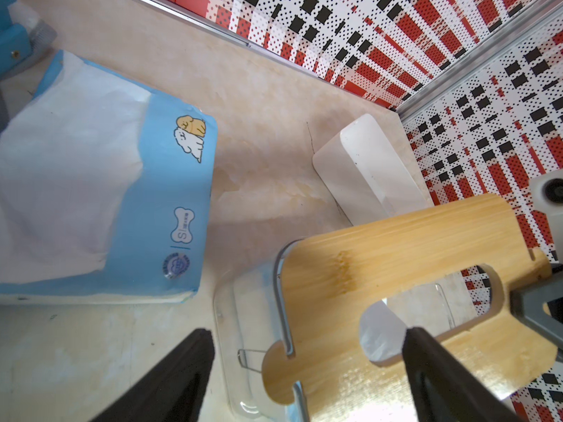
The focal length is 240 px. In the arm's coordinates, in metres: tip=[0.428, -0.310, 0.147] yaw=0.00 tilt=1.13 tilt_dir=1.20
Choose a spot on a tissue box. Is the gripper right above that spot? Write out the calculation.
Tissue box: pixel (151, 271)
Spot straight below the gripper: (286, 343)
Error right in the image ≈ -0.055 m
Error up in the image ≈ 0.035 m
Image right, in the arm's axes = (cos(yaw), sin(yaw)) = (cos(0.00), sin(0.00)) = (1.000, 0.000)
Image up, in the arm's axes = (-sin(yaw), cos(yaw)) = (0.000, 1.000)
Move = error right * image right + error up * image up = -0.055 * (1.000, 0.000) + 0.035 * (0.000, 1.000) = (-0.055, 0.035) m
Target = tip + move = (0.428, -0.310) + (-0.055, 0.035) = (0.373, -0.275) m
Distance to move = sqrt((-0.055)^2 + 0.035^2) = 0.065 m
Lined up (within 0.02 m)? 0.065 >= 0.02, so no
